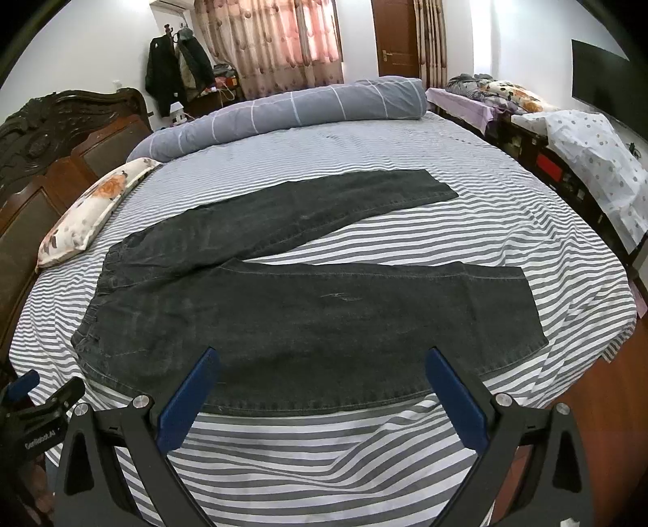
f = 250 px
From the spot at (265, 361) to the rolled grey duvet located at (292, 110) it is 40 inches.
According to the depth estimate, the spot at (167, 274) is 14 inches from the camera.
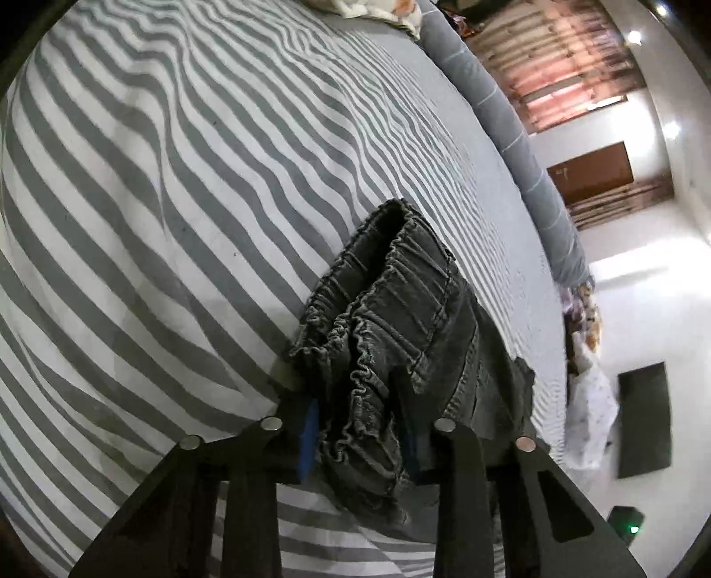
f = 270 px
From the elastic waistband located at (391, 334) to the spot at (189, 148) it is 5 inches.
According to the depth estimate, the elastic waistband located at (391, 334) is 4 inches from the camera.
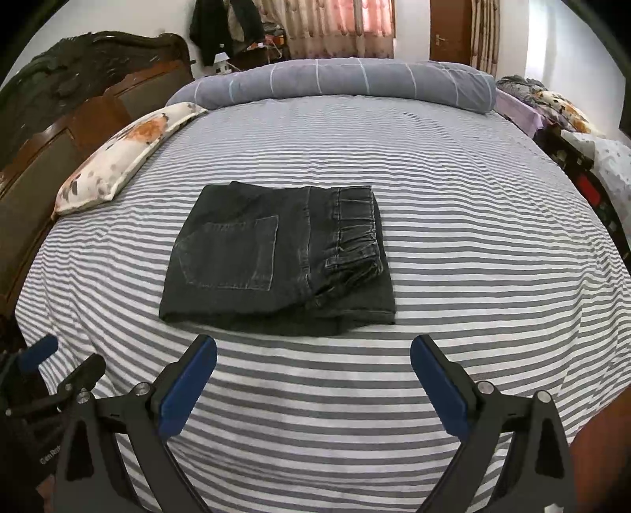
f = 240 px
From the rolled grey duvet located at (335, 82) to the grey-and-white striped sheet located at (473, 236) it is 32 inches.
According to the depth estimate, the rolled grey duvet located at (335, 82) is 29 inches from the camera.
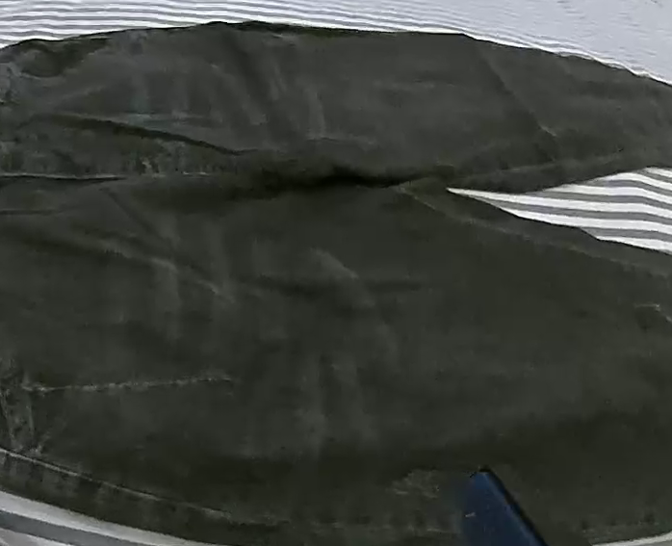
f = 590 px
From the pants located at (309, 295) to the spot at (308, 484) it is 4 inches.
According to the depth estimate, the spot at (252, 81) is 17 inches from the camera.
